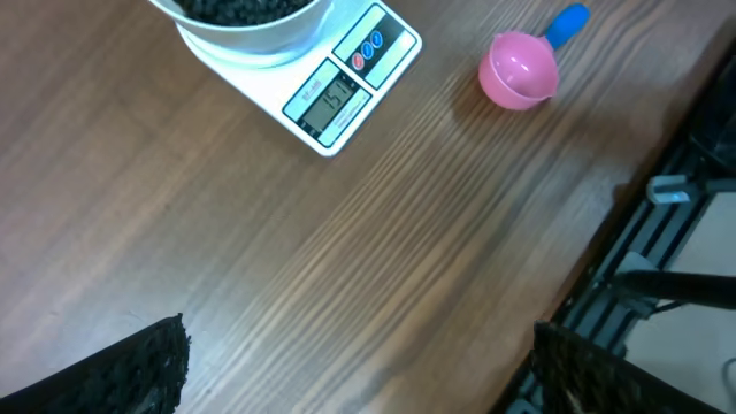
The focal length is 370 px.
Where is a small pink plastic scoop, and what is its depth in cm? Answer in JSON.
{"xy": [518, 74], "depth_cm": 36.8}
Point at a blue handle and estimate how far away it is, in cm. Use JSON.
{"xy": [570, 21], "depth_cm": 36.4}
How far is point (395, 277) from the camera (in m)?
0.349
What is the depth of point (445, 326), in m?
0.349
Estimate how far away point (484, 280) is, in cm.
35.6
